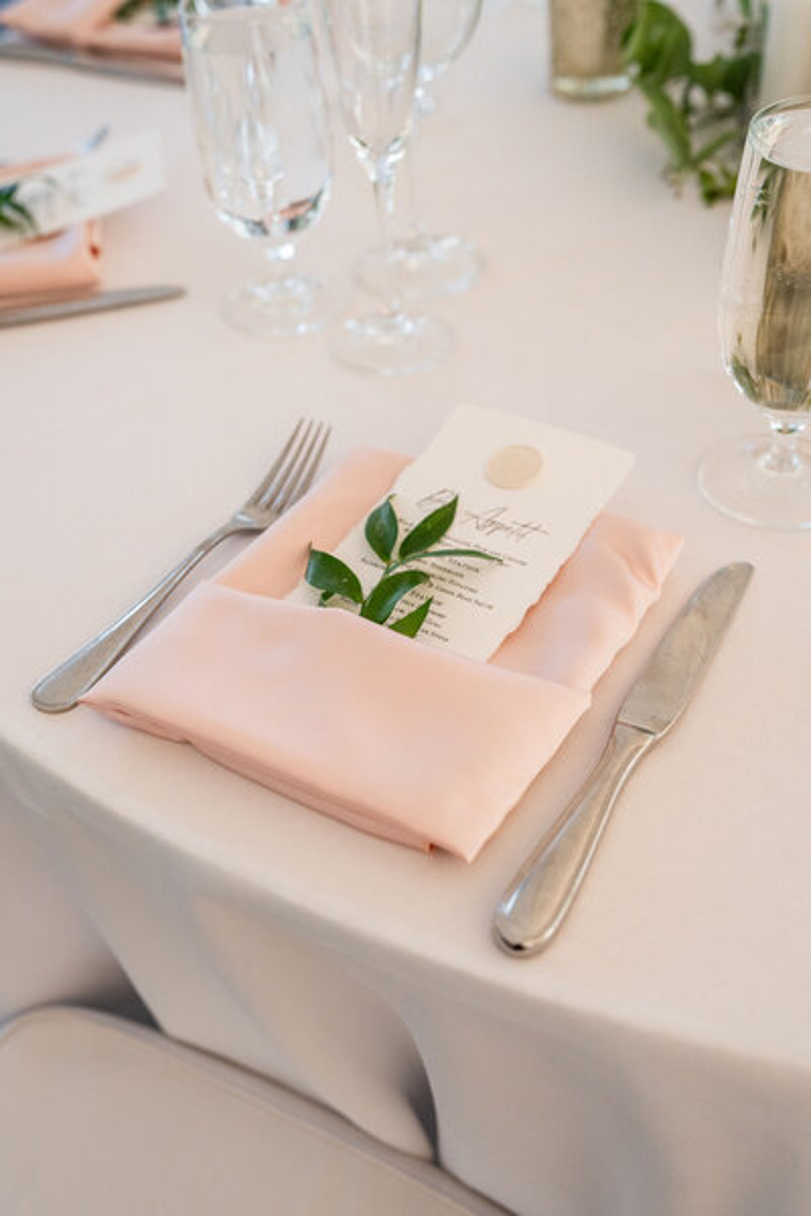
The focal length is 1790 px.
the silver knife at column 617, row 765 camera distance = 62.9 cm
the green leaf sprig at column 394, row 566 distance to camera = 70.6 cm
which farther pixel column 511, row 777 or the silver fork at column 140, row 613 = the silver fork at column 140, row 613
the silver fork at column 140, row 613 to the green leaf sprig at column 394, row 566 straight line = 10.4 cm
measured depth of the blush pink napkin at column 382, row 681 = 64.9 cm
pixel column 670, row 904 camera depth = 59.8 cm
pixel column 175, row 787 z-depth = 64.9 cm
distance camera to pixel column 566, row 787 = 63.5 cm
